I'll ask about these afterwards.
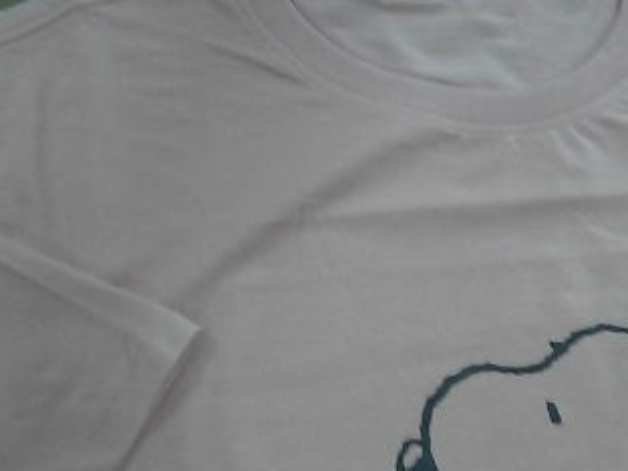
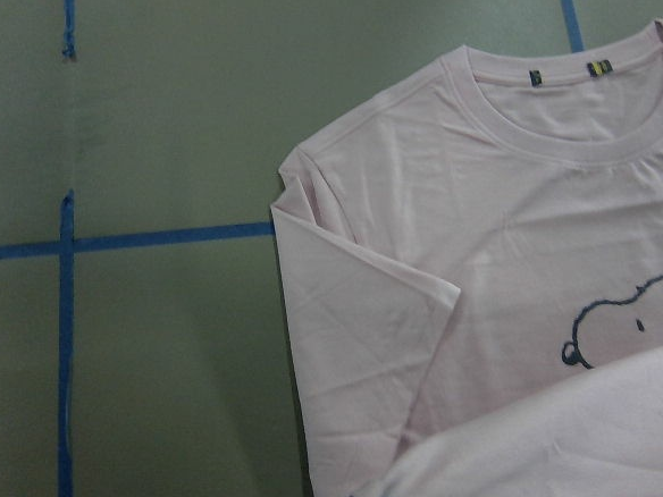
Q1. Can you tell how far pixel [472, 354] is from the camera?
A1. Roughly 14.3 inches from the viewpoint.

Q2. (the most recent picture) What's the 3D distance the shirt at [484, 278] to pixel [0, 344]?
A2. About 13.5 inches apart.

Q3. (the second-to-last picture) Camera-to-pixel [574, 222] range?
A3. The depth is 14.6 inches.

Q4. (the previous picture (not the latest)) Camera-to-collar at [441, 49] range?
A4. 15.6 inches.

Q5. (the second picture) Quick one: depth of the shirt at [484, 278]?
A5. Around 14.8 inches.

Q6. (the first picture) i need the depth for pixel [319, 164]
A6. About 14.4 inches from the camera.

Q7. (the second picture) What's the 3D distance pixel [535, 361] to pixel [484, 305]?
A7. I'd say 2.0 inches.

